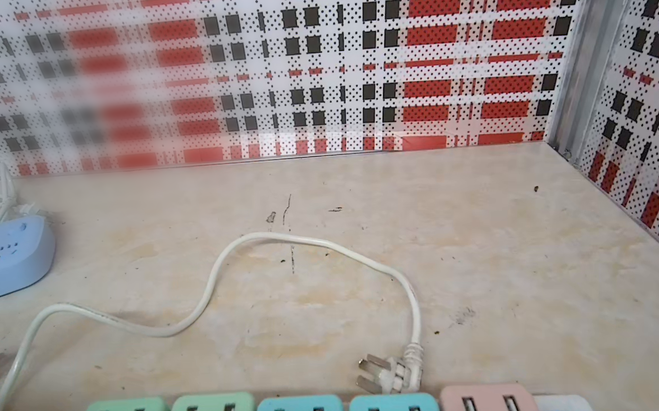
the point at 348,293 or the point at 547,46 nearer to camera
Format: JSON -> {"value": "point at 348,293"}
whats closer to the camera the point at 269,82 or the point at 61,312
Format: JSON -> {"value": "point at 61,312"}
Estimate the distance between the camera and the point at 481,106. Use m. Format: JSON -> {"value_m": 0.592}
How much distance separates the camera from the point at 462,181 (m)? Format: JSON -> {"value_m": 0.483}
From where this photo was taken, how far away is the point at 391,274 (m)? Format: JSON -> {"value_m": 0.349}
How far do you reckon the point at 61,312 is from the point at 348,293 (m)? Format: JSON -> {"value_m": 0.262}
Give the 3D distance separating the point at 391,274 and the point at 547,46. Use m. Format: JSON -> {"value_m": 0.410}
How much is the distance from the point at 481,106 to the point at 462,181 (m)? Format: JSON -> {"value_m": 0.166}
